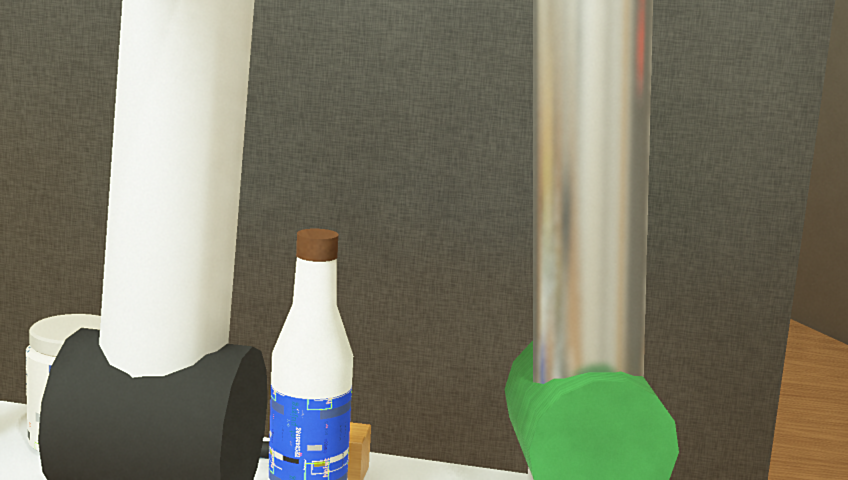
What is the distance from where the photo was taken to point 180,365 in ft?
2.106

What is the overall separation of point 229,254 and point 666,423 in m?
0.332

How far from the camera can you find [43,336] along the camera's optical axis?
3.396 ft

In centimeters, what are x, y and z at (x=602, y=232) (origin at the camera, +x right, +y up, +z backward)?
(11.5, 0.5, -81.0)

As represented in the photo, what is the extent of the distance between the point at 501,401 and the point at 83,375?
0.856 metres

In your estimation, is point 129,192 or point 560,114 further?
point 560,114

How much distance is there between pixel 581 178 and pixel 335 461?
29.5 centimetres

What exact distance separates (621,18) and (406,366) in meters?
0.755

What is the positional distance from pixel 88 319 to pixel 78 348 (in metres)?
0.442

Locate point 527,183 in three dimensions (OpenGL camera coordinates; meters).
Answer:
(0.113, 0.062, -1.382)

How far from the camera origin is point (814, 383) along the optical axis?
3.624m

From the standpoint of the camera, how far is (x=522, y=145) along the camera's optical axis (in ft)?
4.504

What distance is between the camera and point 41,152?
4.873 feet

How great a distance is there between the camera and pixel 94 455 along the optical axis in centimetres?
63.6

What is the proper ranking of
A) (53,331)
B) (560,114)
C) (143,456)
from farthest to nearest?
(53,331) → (560,114) → (143,456)

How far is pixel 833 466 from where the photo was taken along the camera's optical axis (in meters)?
3.067

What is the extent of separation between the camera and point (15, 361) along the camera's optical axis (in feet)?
5.117

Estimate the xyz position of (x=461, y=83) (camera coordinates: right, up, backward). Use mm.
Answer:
(41, 170, -1370)

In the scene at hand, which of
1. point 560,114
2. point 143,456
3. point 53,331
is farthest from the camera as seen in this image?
point 53,331

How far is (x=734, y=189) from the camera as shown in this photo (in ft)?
4.397

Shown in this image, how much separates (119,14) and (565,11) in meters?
0.787

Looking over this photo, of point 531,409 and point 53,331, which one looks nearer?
point 531,409
